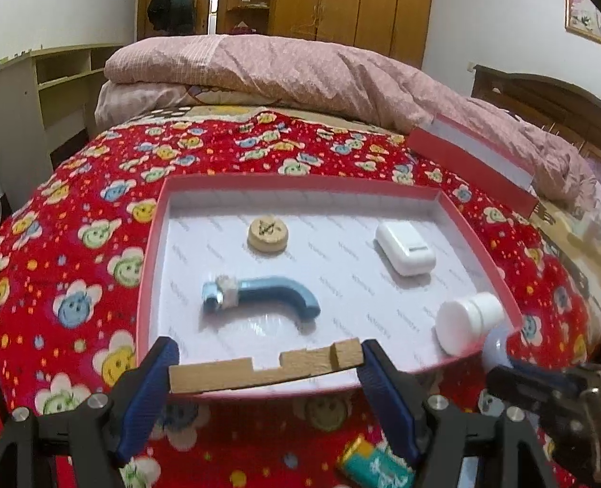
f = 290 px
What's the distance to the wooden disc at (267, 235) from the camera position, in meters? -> 0.219 m
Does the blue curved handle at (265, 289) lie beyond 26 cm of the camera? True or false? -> false
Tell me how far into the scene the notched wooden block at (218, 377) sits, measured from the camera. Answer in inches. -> 3.8 in
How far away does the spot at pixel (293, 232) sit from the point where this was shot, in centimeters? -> 24.4 cm
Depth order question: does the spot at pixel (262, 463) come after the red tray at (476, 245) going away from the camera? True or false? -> false
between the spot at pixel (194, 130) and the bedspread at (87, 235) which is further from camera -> the spot at pixel (194, 130)
